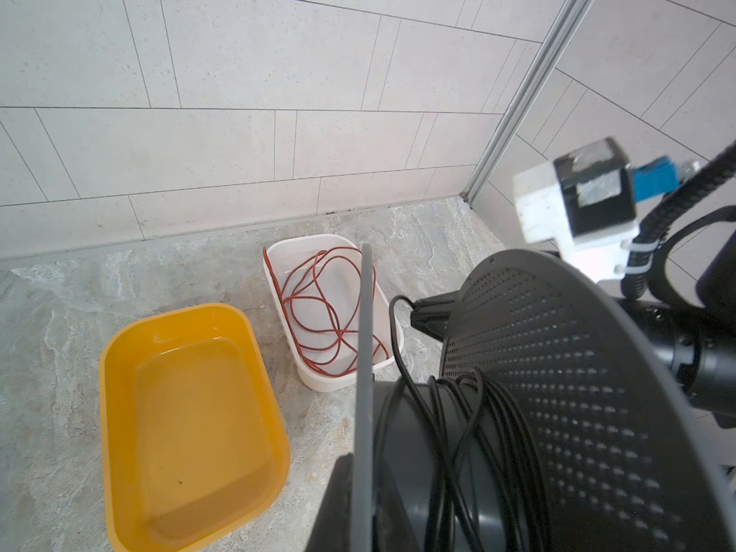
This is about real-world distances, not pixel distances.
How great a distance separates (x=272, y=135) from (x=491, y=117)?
519 mm

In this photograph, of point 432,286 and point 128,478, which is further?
point 432,286

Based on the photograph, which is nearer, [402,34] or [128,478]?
[128,478]

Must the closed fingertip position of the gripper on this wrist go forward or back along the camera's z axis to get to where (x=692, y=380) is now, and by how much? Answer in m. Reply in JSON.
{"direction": "forward", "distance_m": 0.086}

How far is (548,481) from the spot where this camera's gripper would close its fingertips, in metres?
0.060

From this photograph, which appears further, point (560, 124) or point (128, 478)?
point (560, 124)

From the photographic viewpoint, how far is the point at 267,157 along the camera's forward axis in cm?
55.2

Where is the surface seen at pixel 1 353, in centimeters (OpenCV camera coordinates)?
(-45.7, 8.9, 35.7)

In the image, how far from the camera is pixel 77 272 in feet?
1.468

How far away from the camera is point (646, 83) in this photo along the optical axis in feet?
1.898

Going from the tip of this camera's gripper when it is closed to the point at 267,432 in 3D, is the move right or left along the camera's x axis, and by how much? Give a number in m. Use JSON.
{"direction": "left", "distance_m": 0.120}

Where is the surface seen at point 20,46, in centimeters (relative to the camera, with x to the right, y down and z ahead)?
(-37.3, -23.1, 32.8)

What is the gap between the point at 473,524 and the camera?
0.090 meters

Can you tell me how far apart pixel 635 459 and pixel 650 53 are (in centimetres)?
76.2

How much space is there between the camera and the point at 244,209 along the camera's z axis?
0.600m

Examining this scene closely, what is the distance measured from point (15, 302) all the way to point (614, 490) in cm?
63.2

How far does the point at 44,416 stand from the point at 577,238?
1.753 ft

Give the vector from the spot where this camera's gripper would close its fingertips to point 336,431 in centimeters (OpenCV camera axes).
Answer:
(-3.9, 14.1, 31.5)

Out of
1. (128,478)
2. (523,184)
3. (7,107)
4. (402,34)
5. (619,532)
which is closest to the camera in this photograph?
(619,532)

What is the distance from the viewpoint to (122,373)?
351 mm

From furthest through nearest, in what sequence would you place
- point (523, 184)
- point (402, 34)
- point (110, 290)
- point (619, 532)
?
point (402, 34) → point (110, 290) → point (523, 184) → point (619, 532)

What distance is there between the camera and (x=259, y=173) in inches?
22.25

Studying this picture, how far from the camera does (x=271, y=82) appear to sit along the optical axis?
475 millimetres

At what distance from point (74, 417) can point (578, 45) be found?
99.8 centimetres

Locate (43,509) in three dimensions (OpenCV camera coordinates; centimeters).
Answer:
(-32.9, 22.0, 28.3)

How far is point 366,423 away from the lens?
0.235 feet

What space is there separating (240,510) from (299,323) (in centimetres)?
23.9
